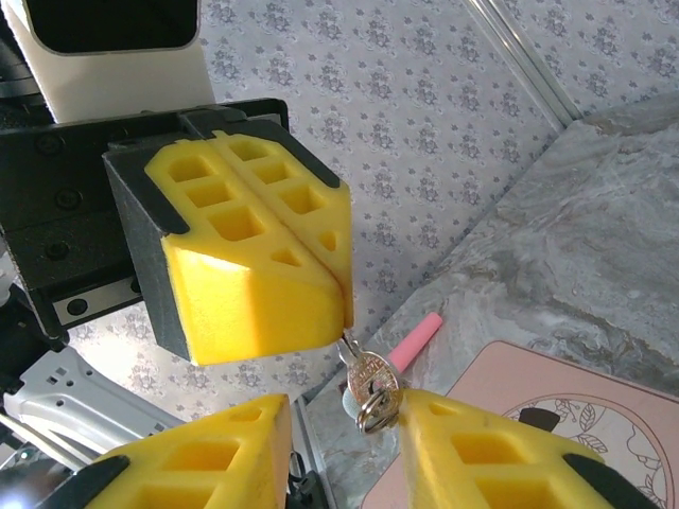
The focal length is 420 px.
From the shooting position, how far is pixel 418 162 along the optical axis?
72.9cm

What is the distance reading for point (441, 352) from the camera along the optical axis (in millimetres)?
524

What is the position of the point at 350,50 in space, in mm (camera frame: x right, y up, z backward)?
(15, 338, -684)

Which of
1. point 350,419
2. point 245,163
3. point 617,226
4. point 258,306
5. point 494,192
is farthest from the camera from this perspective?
point 494,192

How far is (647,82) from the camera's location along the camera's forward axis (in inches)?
24.11

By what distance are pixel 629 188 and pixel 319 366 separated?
1.718 feet

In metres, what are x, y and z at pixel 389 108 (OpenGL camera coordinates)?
(0.083, 0.249, -0.708)

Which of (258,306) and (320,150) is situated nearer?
(258,306)

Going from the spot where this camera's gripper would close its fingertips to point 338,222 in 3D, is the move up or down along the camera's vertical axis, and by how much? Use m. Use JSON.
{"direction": "up", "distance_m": 0.043}

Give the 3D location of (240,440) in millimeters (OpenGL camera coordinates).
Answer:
(-17, -32, -70)

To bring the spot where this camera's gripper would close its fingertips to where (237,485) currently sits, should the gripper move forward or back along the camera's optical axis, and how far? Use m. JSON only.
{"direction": "back", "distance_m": 0.036}

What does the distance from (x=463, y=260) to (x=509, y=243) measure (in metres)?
0.084

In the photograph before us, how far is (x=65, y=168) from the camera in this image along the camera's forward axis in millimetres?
113

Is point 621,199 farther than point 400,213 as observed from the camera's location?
No

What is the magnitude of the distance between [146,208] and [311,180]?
0.125 feet

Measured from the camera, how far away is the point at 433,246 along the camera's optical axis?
75.0 cm

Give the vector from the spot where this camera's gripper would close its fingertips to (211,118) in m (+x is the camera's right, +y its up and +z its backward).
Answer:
(-0.039, 0.076, -0.028)

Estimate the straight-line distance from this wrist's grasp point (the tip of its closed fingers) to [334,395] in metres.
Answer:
0.582

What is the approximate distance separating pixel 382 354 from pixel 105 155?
0.568 m

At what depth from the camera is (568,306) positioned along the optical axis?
42.3 cm

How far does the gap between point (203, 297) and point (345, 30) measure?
2.320 feet

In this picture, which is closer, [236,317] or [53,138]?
[236,317]

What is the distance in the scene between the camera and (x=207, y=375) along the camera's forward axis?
67.9 centimetres

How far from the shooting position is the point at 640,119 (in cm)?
57.9

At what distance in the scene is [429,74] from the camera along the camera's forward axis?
0.718 metres

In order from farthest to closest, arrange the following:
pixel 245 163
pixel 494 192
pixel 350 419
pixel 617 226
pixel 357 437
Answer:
1. pixel 494 192
2. pixel 350 419
3. pixel 357 437
4. pixel 617 226
5. pixel 245 163

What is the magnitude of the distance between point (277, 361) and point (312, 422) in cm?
12.2
